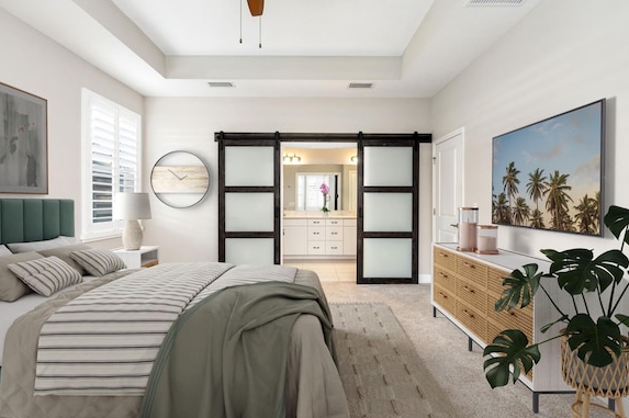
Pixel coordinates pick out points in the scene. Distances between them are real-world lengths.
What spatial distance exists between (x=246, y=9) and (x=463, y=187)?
2.89m

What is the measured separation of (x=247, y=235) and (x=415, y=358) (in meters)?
3.09

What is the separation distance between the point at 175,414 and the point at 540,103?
3070 mm

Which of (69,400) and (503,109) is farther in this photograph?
(503,109)

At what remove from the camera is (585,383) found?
171 centimetres

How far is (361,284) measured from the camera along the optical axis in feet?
17.4

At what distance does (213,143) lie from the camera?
5.29 meters

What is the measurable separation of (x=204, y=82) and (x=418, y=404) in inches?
163

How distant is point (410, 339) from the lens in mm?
3209

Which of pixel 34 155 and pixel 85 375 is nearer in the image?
pixel 85 375

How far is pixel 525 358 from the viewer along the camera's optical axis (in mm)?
1669

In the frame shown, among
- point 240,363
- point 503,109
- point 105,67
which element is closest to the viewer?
point 240,363

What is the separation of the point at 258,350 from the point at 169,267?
146cm

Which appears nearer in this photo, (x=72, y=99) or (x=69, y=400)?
(x=69, y=400)

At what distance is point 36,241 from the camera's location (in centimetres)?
296

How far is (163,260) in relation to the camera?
533cm

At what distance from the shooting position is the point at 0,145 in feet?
9.19

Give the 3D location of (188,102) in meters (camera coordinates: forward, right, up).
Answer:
(5.26, -1.75, 1.48)

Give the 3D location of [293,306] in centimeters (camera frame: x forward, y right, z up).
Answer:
(203, -11, -53)

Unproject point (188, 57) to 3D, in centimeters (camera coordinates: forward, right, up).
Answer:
(451, -150, 180)

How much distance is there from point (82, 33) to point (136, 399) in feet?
9.93

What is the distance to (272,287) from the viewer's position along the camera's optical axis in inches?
87.2

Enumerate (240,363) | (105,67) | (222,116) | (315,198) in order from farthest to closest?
(315,198), (222,116), (105,67), (240,363)
